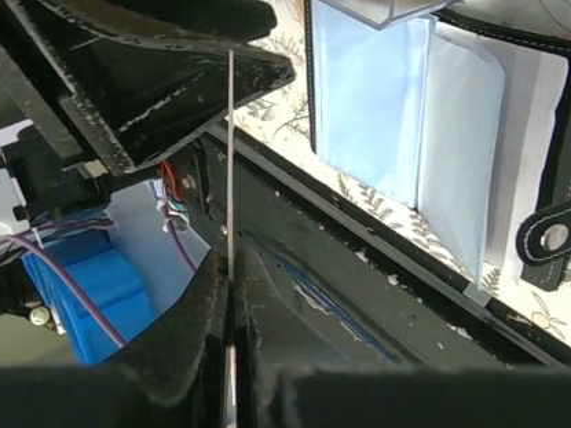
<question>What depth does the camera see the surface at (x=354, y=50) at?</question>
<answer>I'd estimate 11.2 in.</answer>
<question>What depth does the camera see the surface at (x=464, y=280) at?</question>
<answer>I'd estimate 12.1 in.</answer>
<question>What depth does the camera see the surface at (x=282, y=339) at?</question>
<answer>I'd estimate 3.5 in.</answer>
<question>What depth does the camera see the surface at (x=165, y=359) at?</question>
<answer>I'd estimate 3.1 in.</answer>
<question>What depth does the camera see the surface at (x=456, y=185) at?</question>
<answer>I'd estimate 10.1 in.</answer>
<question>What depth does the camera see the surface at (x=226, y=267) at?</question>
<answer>I'd estimate 5.0 in.</answer>
